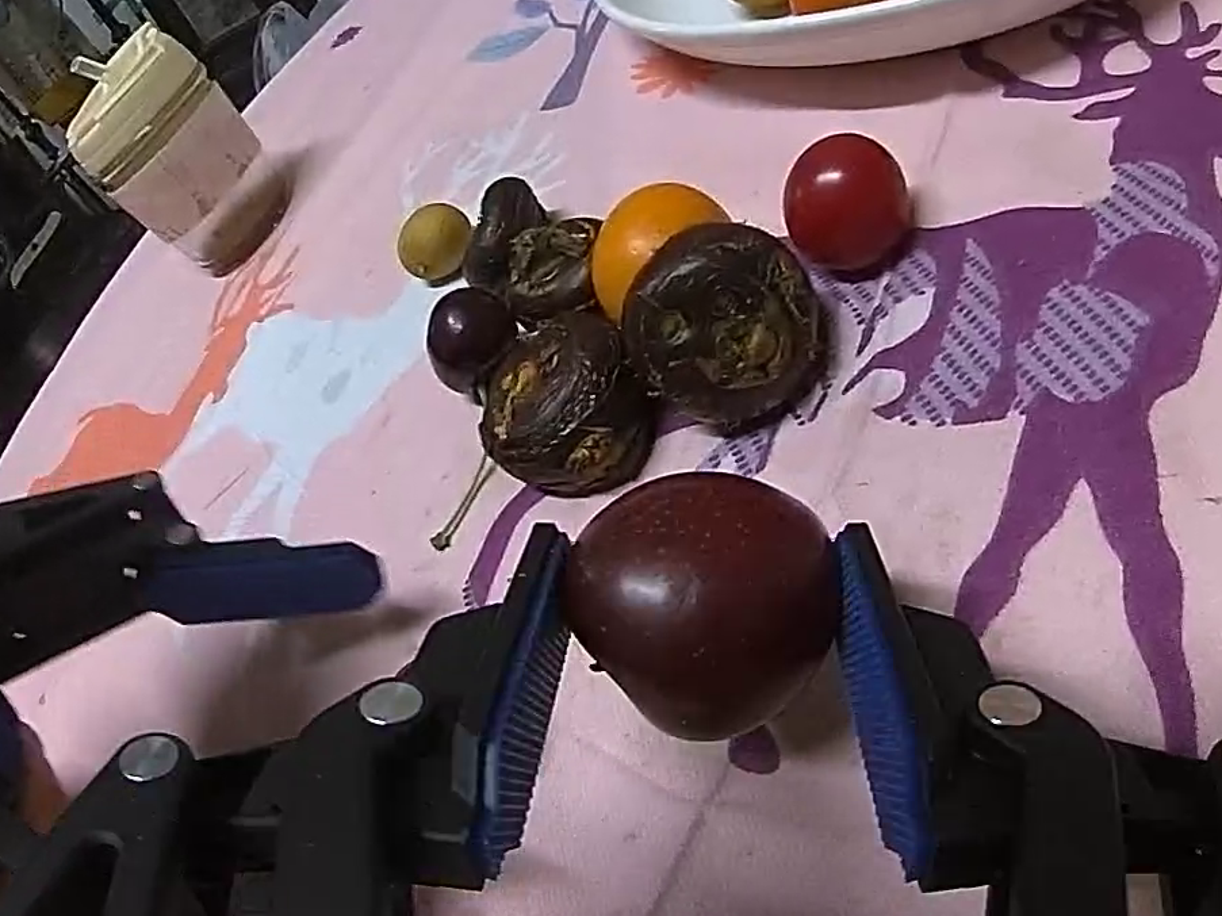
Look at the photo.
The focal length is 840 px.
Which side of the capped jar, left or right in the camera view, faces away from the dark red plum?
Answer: left
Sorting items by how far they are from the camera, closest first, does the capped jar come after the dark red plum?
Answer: yes
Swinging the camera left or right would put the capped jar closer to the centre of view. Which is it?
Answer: left
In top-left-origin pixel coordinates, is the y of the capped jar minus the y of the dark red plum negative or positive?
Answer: negative
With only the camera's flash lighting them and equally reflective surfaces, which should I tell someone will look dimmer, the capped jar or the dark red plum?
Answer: the capped jar
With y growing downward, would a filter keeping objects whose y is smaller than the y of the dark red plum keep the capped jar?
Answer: yes
